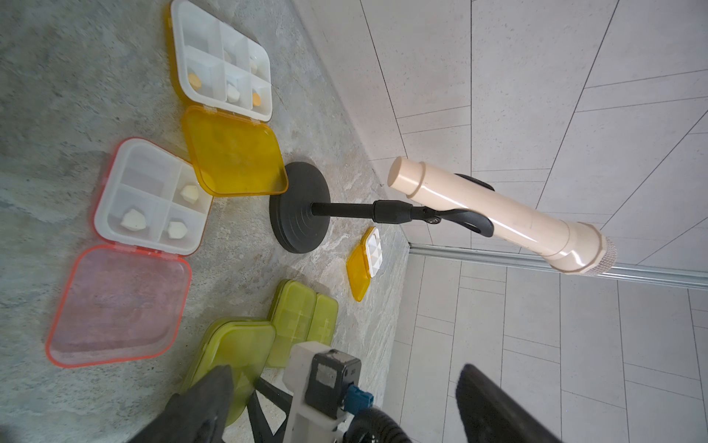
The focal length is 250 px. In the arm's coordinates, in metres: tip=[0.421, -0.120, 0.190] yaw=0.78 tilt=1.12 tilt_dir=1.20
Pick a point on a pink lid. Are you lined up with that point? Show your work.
Pink lid: at (121, 306)
Spot straight below the gripper: (131, 299)
Offset right in the image ≈ -0.006 m
Offset up in the image ≈ -0.004 m
Image right, in the arm's axes = (cos(yaw), sin(yaw)) = (cos(0.78), sin(0.78)) = (0.711, 0.703)
Image up, in the arm's axes = (-sin(yaw), cos(yaw)) = (-0.703, 0.711)
Move = offset right × image right + offset up × image up = -0.006 × (0.711, 0.703) + (-0.004) × (-0.703, 0.711) = (-0.001, -0.007) m
New position = tip + move = (0.421, -0.120) + (-0.001, -0.007) = (0.420, -0.127) m
Length of the move = √((-0.001)² + (-0.007)²) = 0.007 m
Lined up (within 0.02 m)? 0.007 < 0.02, so yes
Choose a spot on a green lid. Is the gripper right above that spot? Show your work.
Green lid: at (237, 342)
Spot straight below the gripper: (131, 299)
Offset right in the image ≈ 0.070 m
Offset up in the image ≈ -0.058 m
Image right, in the arm's axes = (cos(yaw), sin(yaw)) = (cos(0.78), sin(0.78)) = (0.711, 0.703)
Image up, in the arm's axes = (-sin(yaw), cos(yaw)) = (-0.703, 0.711)
Move = offset right × image right + offset up × image up = 0.070 × (0.711, 0.703) + (-0.058) × (-0.703, 0.711) = (0.091, 0.008) m
New position = tip + move = (0.421, -0.120) + (0.091, 0.008) = (0.512, -0.112) m
Length of the move = √(0.091² + 0.008²) = 0.091 m
Lined up (within 0.02 m)? 0.091 ≥ 0.02, so no
